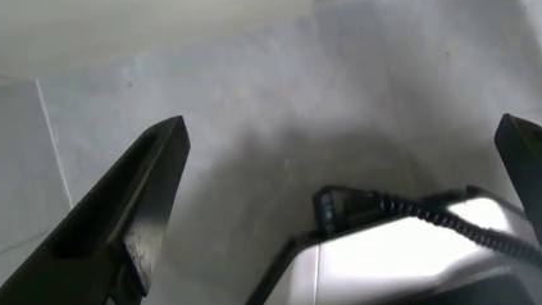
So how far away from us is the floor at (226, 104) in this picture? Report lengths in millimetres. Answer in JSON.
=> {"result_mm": 660}
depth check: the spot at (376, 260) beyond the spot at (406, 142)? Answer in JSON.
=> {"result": false}
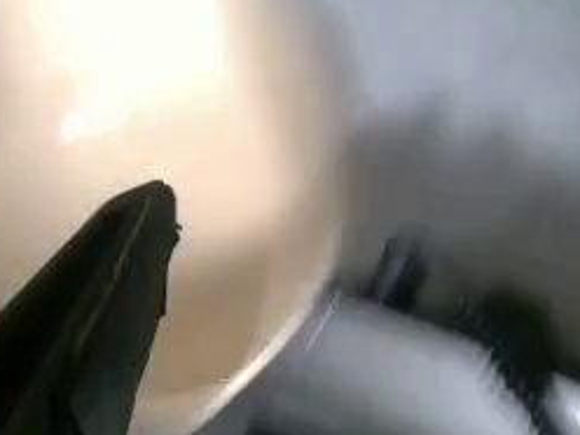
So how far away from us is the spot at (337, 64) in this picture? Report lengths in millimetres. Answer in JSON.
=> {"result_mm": 752}
